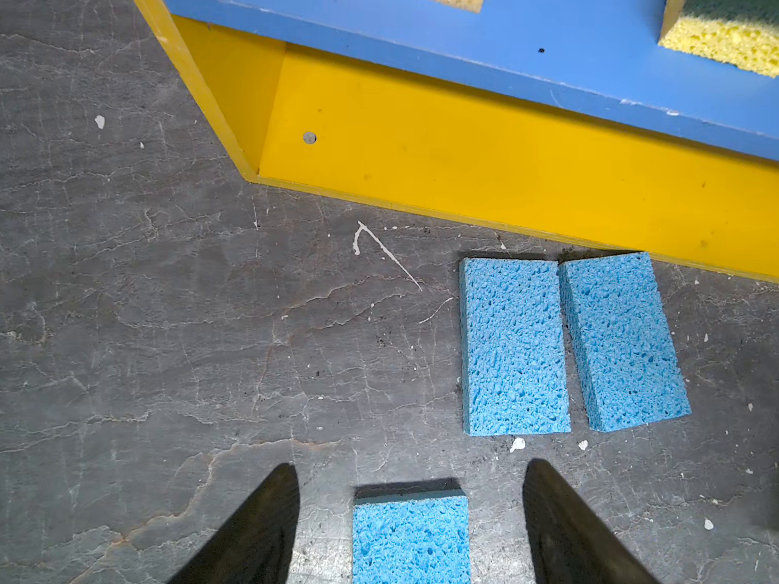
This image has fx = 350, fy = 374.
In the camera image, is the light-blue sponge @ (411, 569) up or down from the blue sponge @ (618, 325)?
down
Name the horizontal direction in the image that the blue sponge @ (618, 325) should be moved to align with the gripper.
left
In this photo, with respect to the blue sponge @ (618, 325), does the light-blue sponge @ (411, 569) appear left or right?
left
